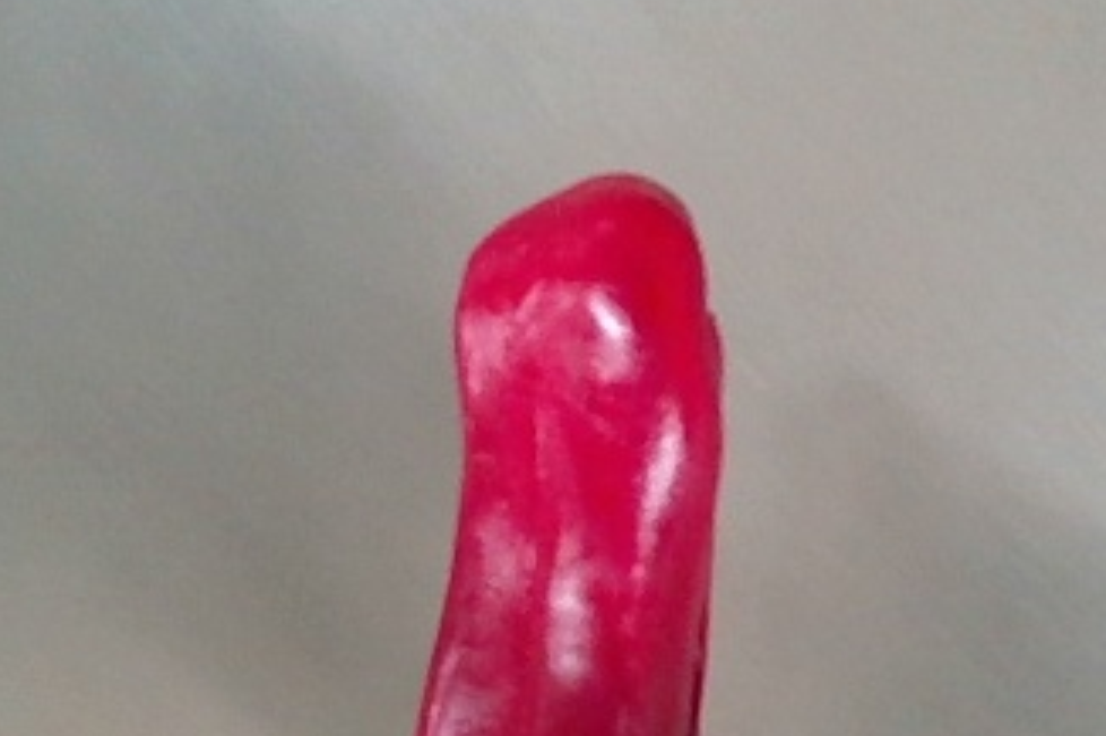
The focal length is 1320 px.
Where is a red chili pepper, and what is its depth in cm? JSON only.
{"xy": [564, 551], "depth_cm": 11.6}
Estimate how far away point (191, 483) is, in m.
0.280
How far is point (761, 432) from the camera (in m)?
0.264
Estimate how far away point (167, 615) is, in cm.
28.3
